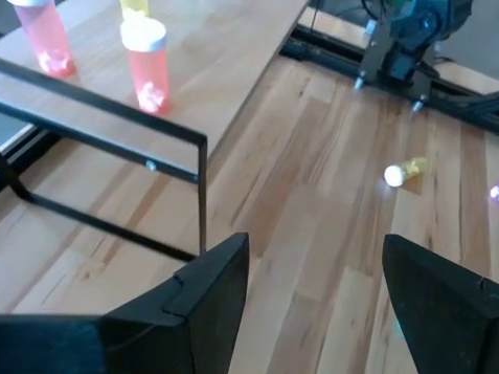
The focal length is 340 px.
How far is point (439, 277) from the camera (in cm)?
7.6
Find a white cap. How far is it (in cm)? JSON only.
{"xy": [141, 29], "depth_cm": 20.9}
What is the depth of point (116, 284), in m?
0.317
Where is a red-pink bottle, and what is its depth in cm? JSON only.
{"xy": [46, 26], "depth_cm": 23.0}
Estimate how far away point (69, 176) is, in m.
0.372
